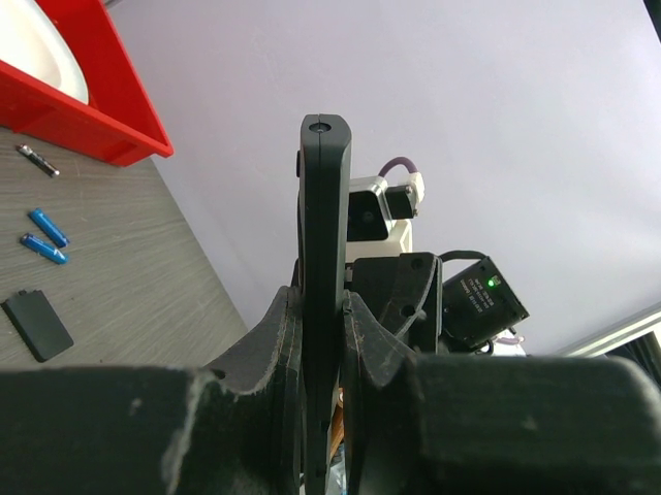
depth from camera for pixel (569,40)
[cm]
73.1

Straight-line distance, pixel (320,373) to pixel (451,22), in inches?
31.0

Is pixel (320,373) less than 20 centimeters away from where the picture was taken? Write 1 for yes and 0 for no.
1

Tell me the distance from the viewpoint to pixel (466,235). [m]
0.787

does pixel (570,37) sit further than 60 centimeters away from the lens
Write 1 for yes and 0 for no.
1

